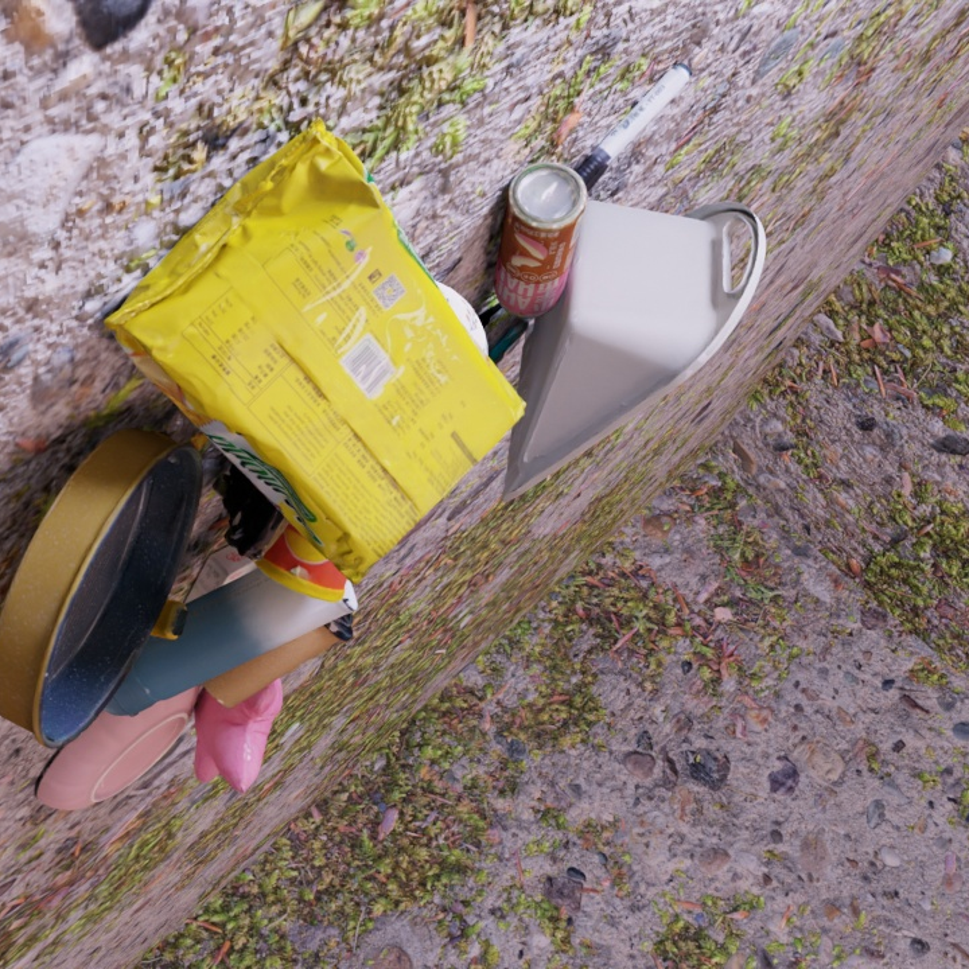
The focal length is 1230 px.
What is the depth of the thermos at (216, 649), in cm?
97.0
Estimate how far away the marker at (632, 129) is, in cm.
98.3
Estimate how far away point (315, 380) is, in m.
0.645
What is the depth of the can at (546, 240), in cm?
95.9
